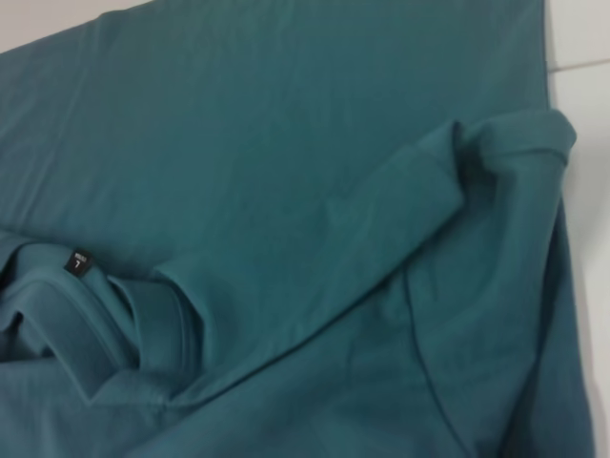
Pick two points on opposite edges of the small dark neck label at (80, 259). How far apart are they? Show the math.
Real size ≈ 1.3 cm
Edge pixels: (72, 274), (85, 252)
Size in pixels = √((85 - 72)² + (274 - 252)²) = 26 px
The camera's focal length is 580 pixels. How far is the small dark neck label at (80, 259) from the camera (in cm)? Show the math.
Distance = focal length · real size / size in pixels = 580 · 1.3 / 26 = 29.0 cm
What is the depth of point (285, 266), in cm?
29.4
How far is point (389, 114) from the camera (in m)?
0.321
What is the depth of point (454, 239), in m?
0.260
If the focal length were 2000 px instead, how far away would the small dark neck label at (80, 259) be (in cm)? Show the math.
Distance = focal length · real size / size in pixels = 2000 · 1.3 / 26 = 100.0 cm
